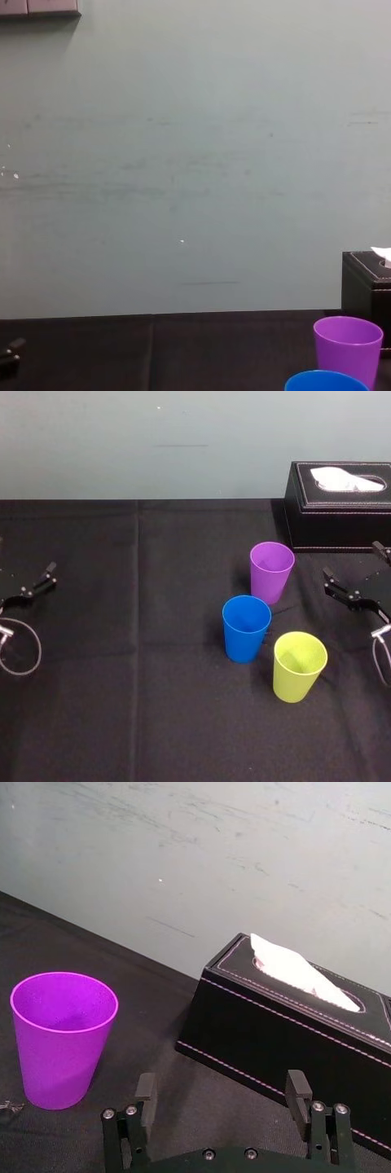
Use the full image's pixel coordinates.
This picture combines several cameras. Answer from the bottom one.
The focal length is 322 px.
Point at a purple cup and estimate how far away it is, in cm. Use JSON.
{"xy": [64, 1038], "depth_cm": 18.0}
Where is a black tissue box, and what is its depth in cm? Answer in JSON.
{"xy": [304, 1035], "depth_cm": 26.0}
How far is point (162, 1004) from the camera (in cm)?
37.4
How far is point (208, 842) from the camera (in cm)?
62.1
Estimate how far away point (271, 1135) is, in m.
0.262
